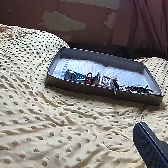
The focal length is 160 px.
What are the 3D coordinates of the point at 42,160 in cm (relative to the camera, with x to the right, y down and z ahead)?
(-5.2, 10.1, 19.1)

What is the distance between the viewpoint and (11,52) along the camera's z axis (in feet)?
1.60

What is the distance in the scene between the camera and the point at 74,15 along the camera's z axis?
1.29 metres

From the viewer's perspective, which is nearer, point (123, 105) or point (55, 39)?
point (123, 105)

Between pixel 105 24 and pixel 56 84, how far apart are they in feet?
3.46

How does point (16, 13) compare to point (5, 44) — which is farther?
point (16, 13)

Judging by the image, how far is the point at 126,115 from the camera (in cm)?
38.3

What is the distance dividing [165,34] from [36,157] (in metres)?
1.38

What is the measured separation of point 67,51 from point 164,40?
1012 millimetres

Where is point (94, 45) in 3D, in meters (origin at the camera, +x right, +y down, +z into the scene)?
(0.097, -0.333, 1.377)

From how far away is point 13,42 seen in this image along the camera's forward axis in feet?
2.07

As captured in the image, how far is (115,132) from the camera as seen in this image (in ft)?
0.96

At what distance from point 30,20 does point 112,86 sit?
1.14m

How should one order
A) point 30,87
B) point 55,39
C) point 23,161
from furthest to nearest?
1. point 55,39
2. point 30,87
3. point 23,161

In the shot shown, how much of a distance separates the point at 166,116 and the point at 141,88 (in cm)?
14.9

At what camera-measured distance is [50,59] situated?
589mm

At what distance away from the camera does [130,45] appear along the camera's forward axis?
133.1cm

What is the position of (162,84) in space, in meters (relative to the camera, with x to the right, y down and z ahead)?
(0.298, 0.005, 0.569)

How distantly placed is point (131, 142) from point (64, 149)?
0.414 feet

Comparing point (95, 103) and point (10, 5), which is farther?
point (10, 5)

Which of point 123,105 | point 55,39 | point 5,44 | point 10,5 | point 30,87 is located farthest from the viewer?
point 10,5

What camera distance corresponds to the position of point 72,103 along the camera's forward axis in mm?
383

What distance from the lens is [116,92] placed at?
1.426ft
